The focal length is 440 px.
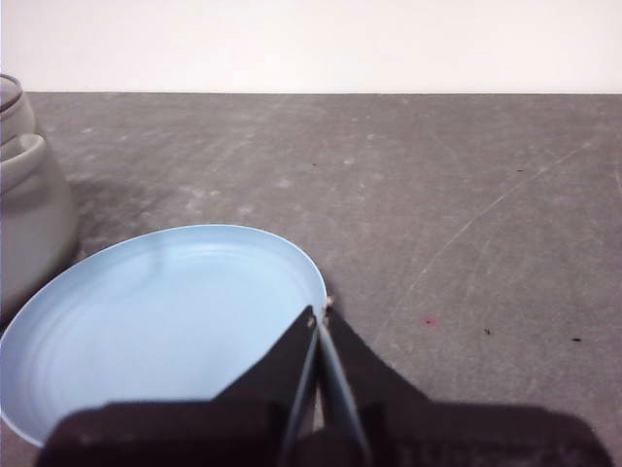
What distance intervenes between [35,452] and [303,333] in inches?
8.39

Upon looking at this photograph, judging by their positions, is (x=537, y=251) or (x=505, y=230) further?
(x=505, y=230)

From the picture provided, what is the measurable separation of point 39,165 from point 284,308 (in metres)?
0.186

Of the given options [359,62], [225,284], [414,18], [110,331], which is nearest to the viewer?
[110,331]

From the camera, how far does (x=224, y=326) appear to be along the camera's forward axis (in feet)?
0.973

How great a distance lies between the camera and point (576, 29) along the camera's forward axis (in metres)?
0.632

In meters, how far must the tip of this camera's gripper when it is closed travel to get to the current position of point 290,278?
0.193

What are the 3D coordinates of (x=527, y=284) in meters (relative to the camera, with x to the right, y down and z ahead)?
(0.151, 0.038, 0.318)

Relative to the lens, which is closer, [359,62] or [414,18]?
[414,18]

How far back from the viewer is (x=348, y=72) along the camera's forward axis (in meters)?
0.736

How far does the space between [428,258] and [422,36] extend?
0.471 metres

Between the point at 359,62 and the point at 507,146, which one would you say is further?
the point at 359,62

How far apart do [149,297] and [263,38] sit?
55.3 centimetres

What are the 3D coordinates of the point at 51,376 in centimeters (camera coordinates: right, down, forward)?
(-16.1, 8.7, 26.6)

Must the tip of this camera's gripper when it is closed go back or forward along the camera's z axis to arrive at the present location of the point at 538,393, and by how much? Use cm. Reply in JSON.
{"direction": "forward", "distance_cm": 11.1}

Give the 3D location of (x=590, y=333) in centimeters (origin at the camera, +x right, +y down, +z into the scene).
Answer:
(17.1, 6.4, 27.8)

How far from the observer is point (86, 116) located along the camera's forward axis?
0.711 metres

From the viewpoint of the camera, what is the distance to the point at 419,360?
0.880 feet

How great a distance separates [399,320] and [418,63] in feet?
1.756

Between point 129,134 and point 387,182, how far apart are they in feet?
1.277

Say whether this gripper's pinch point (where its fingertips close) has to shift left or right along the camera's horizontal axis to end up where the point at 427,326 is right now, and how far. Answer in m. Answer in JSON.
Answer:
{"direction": "right", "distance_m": 0.072}

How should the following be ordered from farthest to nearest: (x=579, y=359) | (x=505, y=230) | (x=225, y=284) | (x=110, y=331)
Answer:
1. (x=505, y=230)
2. (x=225, y=284)
3. (x=110, y=331)
4. (x=579, y=359)

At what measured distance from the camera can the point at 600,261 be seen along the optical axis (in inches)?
13.20

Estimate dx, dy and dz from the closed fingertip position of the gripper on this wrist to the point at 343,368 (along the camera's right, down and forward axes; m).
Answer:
(0.005, 0.002, -0.043)

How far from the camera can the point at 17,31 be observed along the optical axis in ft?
2.662

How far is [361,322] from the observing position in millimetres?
297

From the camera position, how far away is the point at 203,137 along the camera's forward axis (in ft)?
1.989
